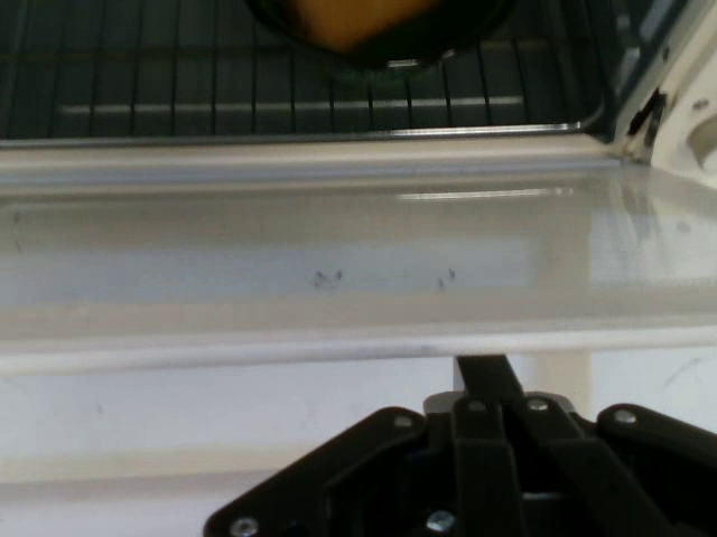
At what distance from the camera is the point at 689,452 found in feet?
0.405

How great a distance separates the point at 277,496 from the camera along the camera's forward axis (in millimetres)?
109

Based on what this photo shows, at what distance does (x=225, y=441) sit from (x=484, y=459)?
0.943ft

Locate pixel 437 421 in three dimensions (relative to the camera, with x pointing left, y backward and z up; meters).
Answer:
(-0.016, -0.137, -0.031)

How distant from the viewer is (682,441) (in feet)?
0.414

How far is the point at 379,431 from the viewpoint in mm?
129

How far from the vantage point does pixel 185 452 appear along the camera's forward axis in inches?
14.74

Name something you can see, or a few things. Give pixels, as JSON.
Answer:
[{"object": "wire rack", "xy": [169, 79]}, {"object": "door handle", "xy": [224, 349]}, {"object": "glass door", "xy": [337, 256]}]

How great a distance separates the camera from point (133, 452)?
0.374 m

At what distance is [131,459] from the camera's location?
0.373 meters

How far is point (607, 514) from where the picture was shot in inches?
3.84

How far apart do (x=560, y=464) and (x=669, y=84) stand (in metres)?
0.252

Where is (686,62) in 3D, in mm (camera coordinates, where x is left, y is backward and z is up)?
(-140, -293, 88)
